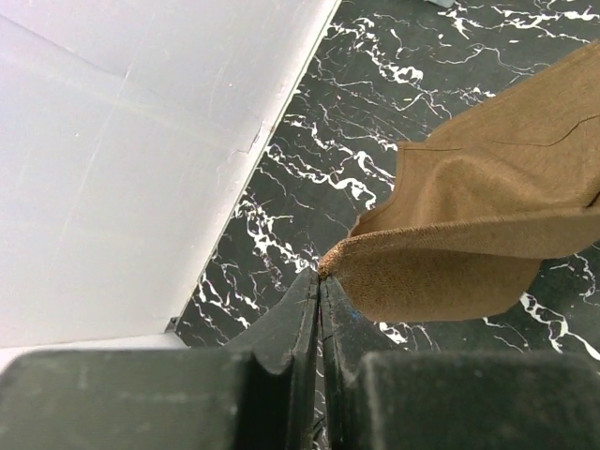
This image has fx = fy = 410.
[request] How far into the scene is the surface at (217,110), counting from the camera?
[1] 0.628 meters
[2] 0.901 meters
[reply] 1
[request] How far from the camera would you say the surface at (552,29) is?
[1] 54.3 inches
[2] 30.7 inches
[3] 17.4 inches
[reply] 3
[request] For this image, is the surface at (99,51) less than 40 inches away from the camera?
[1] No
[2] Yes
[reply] 2
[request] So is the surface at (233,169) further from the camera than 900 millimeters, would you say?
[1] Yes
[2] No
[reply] 2
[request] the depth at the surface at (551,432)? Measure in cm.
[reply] 2.8 centimeters
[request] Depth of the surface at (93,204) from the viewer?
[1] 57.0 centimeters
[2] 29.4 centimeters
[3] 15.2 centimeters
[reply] 1
